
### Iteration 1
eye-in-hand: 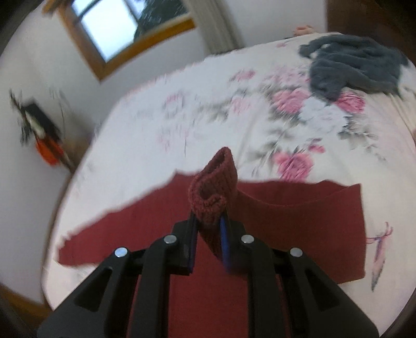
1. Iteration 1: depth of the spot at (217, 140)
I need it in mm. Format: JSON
{"result_mm": 449}
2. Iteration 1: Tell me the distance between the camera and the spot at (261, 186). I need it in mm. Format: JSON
{"result_mm": 297}

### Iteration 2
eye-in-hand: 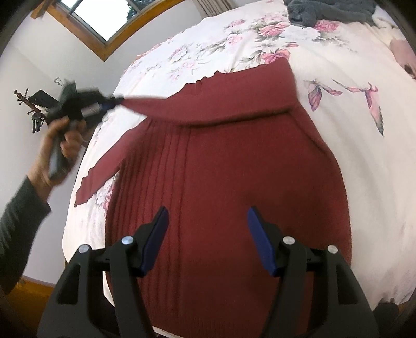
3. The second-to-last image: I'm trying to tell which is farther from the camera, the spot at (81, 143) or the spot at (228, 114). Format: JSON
{"result": "spot at (81, 143)"}
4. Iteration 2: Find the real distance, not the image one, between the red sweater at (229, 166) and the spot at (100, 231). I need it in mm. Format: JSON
{"result_mm": 386}

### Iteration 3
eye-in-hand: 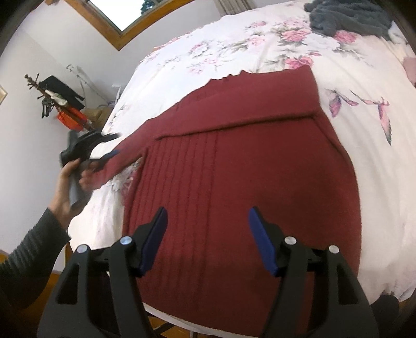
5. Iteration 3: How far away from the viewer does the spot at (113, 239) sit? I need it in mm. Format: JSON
{"result_mm": 344}
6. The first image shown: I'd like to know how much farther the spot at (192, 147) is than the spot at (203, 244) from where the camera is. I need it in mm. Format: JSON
{"result_mm": 211}
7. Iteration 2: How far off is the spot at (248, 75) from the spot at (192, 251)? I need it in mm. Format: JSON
{"result_mm": 370}
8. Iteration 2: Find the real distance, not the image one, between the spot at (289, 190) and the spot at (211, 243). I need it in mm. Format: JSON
{"result_mm": 125}
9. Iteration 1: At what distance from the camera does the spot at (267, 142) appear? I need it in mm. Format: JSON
{"result_mm": 361}
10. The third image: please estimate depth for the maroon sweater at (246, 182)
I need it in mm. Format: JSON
{"result_mm": 248}
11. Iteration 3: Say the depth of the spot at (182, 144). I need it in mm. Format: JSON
{"result_mm": 362}
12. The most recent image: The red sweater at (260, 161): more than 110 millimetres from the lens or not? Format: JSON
{"result": true}
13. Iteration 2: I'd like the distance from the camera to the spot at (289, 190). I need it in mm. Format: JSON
{"result_mm": 180}
